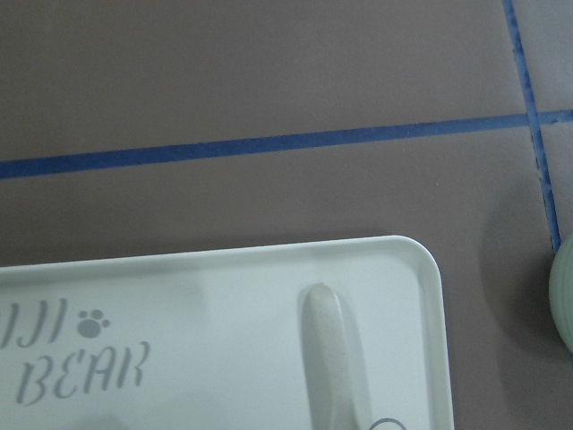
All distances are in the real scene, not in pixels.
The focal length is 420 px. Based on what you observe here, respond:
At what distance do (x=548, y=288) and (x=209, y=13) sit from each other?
12.27 inches

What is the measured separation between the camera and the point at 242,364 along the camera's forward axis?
9.74 inches

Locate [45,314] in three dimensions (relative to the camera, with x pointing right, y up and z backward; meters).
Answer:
(-0.129, -0.052, -0.222)

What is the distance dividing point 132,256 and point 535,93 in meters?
0.324

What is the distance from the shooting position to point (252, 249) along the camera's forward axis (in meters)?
0.252

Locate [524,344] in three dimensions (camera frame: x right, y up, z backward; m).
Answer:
(0.174, -0.093, -0.304)

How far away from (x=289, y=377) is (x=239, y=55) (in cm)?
20.5

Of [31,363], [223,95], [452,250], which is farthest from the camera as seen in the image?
[452,250]

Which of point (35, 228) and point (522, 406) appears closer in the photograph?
point (35, 228)

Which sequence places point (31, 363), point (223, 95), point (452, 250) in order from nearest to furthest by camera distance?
point (31, 363), point (223, 95), point (452, 250)

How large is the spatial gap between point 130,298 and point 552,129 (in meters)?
0.336

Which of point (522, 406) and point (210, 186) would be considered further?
point (522, 406)

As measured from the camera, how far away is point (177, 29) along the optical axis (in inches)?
10.19

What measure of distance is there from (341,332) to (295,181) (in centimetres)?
10.1

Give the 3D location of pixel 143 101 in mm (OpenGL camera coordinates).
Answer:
(-86, 69, -249)

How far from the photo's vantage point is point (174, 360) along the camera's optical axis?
238mm

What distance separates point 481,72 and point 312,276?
0.206 metres

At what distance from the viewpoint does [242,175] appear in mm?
261

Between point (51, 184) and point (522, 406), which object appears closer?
point (51, 184)

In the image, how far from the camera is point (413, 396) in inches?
10.77

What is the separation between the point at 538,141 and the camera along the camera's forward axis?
12.83 inches

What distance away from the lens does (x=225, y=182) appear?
257 millimetres

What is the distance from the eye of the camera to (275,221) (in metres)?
0.263
